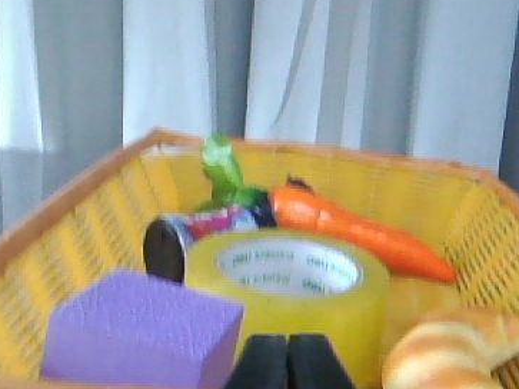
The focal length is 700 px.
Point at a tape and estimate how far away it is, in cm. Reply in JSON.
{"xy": [298, 281], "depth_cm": 41.3}
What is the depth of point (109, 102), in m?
0.774
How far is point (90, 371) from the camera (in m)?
0.274
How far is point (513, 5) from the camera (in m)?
0.693
